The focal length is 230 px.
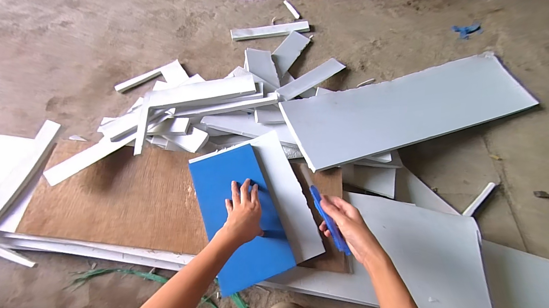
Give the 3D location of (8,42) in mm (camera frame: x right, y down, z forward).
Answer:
(-980, -411, 855)

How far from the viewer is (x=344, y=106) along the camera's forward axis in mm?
655

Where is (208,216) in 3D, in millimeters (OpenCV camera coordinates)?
(-141, 134, 493)

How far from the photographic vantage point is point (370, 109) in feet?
2.194

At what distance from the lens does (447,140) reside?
67.5 cm

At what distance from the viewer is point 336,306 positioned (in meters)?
0.520

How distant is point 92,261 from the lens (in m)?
0.547

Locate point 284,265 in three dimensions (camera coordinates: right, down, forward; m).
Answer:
(0.021, 0.222, 0.462)

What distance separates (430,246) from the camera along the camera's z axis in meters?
0.513

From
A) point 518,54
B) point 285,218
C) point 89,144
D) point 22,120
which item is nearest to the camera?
point 285,218

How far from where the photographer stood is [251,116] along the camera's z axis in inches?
25.60

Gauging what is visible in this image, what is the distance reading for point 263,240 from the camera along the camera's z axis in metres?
0.479

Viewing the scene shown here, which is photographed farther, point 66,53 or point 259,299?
point 66,53

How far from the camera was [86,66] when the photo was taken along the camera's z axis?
807mm

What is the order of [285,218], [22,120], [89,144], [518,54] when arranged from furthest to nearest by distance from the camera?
[518,54] → [22,120] → [89,144] → [285,218]

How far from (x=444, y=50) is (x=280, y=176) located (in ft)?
2.500

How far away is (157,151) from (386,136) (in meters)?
0.590

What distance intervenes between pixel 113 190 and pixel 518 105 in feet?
3.742

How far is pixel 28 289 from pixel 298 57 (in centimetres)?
94.6

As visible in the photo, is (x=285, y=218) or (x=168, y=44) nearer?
(x=285, y=218)

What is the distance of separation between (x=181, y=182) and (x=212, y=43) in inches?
22.02

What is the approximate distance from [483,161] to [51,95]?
134.4cm

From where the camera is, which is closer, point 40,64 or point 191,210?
point 191,210
